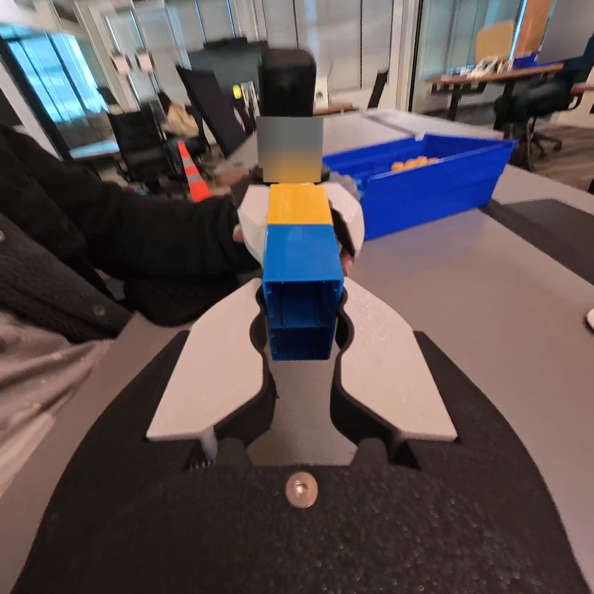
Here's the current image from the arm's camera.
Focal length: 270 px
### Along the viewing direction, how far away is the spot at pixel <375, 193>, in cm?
39.5

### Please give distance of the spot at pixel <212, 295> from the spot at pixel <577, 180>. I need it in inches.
136.3

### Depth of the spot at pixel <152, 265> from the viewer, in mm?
380

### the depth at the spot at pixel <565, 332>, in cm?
25.1

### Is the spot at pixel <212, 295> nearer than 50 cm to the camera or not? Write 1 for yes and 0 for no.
1

